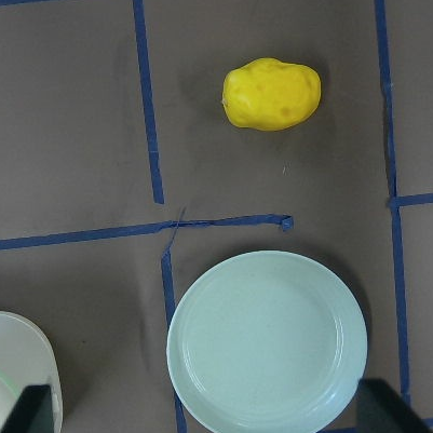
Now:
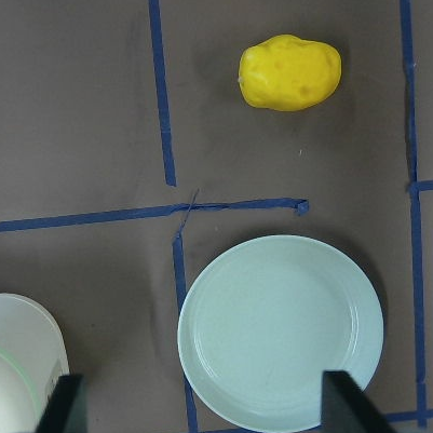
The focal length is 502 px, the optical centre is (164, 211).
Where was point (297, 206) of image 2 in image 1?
[281, 222]
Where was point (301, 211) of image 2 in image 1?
[286, 226]
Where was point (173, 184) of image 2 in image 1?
[161, 202]
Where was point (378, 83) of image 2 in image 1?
[357, 103]
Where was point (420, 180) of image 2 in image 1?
[400, 196]
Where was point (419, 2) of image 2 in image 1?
[395, 26]
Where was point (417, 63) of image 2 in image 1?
[394, 83]
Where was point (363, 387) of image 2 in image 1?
[349, 398]
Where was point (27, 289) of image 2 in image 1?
[19, 307]
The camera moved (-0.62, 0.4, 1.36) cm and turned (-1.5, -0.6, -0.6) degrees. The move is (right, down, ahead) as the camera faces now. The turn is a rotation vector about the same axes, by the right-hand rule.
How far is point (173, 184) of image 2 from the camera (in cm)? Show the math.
Same point in image 1: (161, 202)
Lens distortion: small
With the camera's turn undone = (161, 202) rotated by (1.5, 0.6, 0.6) degrees = (166, 189)
Disparity in x = 166 − 173 = -7 px, too small to triangulate
Depth ≈ 49.5 cm
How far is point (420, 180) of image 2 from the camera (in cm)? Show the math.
Same point in image 1: (400, 196)
Lens distortion: small
With the camera's turn undone = (400, 196) rotated by (1.5, 0.6, 0.6) degrees = (407, 185)
Disparity in x = 407 − 420 = -13 px
Pixels from centre = 407 − 164 = 243 px
Depth = (focal length × move right − pixels from centre × move ahead) / disparity = (502 × (-0.62) − 243 × 1.36) / (-13) = (-311.24 − 330.48) / (-13) = -641.72 / (-13) = 49.4 cm
